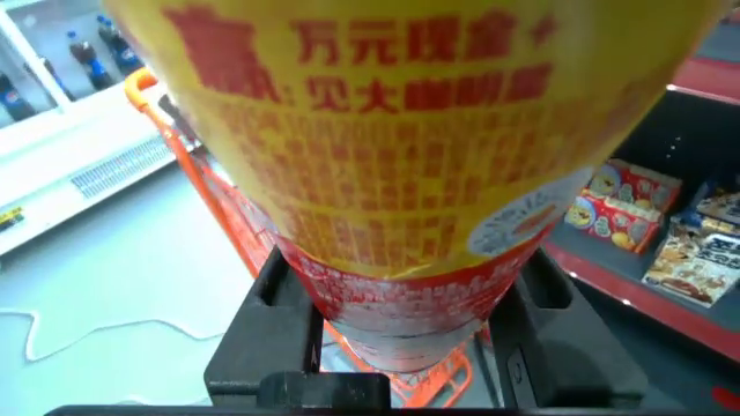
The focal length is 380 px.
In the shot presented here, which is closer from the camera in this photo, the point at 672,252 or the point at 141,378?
the point at 672,252

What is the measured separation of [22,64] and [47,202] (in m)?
0.519

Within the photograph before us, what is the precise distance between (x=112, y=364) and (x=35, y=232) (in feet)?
2.020

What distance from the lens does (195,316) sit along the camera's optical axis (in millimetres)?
1479

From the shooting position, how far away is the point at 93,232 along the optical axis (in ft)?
5.655

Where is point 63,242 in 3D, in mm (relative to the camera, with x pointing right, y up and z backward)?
(-1375, -135, -1702)

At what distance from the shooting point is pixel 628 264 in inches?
29.54

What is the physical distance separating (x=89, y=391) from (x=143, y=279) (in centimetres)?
43.4

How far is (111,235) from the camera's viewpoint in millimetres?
1712

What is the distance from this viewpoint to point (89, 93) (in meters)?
1.424

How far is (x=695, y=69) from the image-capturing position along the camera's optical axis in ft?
1.531

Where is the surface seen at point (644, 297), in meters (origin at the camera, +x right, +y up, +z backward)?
(0.513, -0.159, -0.706)

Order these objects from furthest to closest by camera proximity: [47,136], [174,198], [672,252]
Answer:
[174,198] > [47,136] > [672,252]

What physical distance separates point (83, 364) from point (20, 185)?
0.686 m

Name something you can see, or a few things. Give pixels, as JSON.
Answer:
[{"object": "chips can", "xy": [404, 173]}]

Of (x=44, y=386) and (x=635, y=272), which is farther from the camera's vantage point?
(x=44, y=386)

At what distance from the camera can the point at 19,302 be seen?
1.548m

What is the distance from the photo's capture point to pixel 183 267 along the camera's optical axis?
1.605 metres
